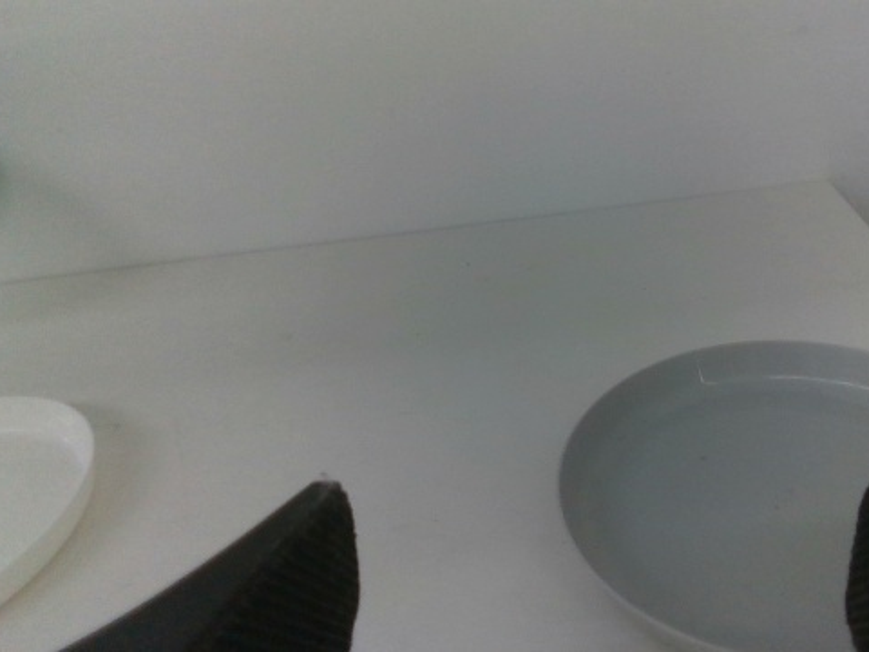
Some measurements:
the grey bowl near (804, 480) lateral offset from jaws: 10 cm right
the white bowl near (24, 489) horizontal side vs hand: left
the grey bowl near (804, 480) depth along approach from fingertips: 21 cm
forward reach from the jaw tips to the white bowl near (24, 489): 25 cm
